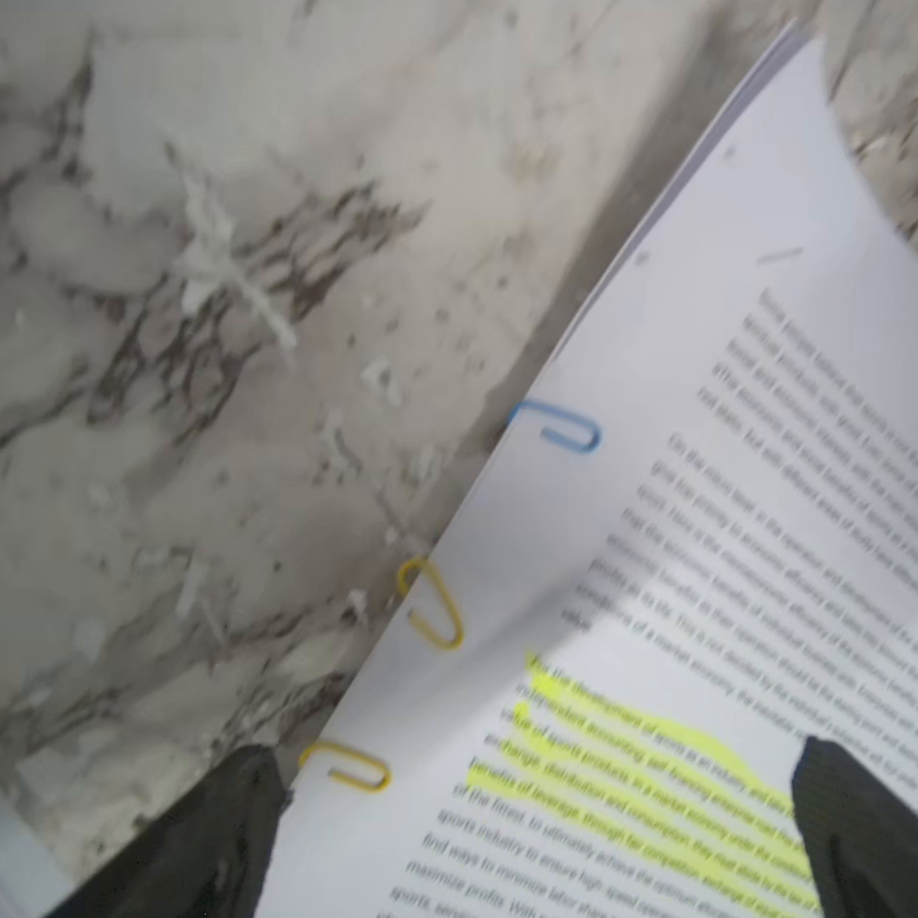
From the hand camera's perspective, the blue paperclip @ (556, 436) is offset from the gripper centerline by 3.7 centimeters up.
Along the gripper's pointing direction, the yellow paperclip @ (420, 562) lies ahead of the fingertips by 3.3 centimeters.
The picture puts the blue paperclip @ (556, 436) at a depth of 12.3 centimeters.
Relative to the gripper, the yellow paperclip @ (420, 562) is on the left.
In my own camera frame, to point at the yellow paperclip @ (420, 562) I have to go up.
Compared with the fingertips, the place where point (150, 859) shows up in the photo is lower.
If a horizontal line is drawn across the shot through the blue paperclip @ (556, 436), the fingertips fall below it.
